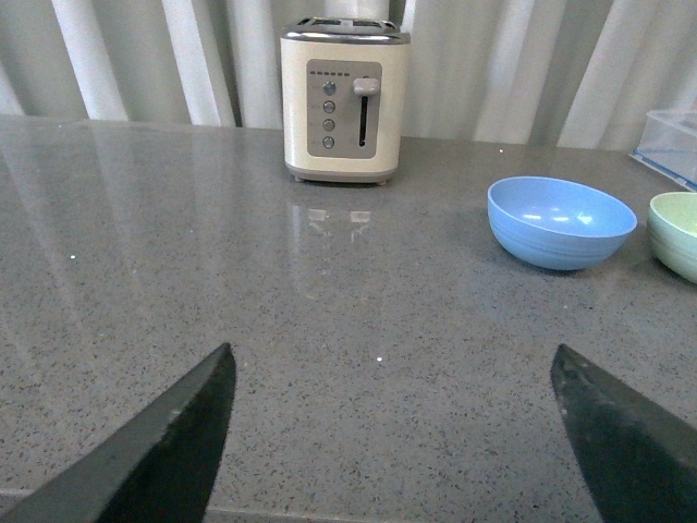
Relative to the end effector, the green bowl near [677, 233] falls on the right.
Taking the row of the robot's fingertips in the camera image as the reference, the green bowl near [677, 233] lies above it.
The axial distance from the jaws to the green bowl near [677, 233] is 27 cm.
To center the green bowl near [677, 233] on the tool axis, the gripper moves 29 cm right and 10 cm down.
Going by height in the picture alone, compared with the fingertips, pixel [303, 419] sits lower.
